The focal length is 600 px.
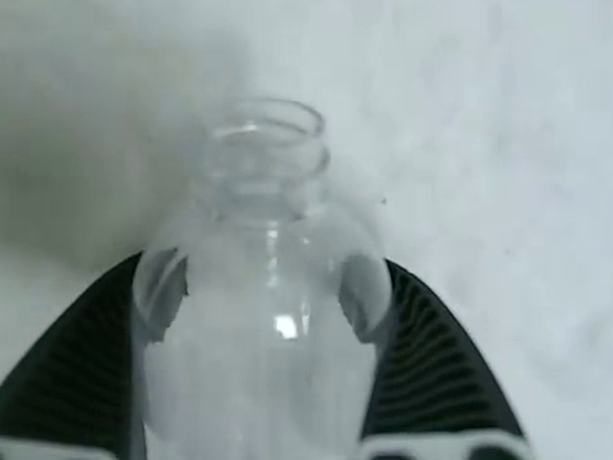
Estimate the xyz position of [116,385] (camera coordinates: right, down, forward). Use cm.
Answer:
(-3.0, 2.4, 9.5)

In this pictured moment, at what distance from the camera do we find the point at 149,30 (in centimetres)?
10.1

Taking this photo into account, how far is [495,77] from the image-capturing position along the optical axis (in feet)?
0.347

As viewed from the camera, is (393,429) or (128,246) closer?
(393,429)

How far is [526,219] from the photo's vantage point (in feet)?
0.391

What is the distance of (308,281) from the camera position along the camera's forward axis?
0.117m

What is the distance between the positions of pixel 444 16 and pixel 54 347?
0.084 m

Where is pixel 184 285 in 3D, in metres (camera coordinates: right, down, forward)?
(-0.023, 0.011, 0.116)

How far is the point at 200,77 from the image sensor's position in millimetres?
105

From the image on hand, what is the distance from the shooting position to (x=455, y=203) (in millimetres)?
117

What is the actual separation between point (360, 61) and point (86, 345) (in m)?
0.067

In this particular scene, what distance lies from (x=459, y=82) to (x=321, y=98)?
0.024 meters

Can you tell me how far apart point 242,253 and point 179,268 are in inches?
0.49

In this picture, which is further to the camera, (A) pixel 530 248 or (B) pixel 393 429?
(A) pixel 530 248

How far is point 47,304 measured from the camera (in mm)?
128

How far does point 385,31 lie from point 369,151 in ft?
0.071

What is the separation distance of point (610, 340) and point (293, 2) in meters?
0.096

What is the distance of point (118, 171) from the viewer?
0.114 metres

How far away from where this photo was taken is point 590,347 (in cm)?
13.4

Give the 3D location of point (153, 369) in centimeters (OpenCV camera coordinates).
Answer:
(-2.7, 2.4, 10.6)
